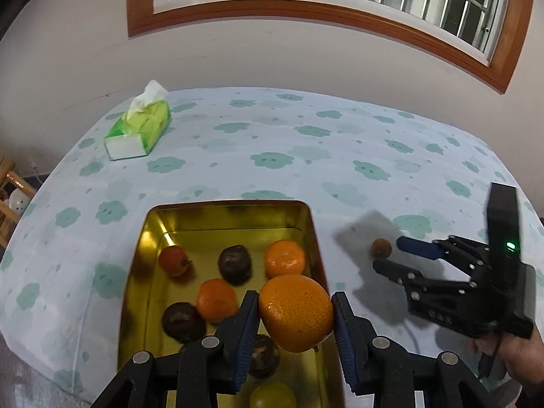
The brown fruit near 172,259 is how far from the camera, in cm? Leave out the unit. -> 21.2
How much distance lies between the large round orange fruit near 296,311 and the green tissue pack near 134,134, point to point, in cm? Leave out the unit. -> 39.9
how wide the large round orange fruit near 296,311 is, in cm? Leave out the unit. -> 3.3
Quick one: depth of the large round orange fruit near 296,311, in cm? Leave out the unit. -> 9.9
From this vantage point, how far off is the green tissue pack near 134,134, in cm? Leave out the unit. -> 30.6
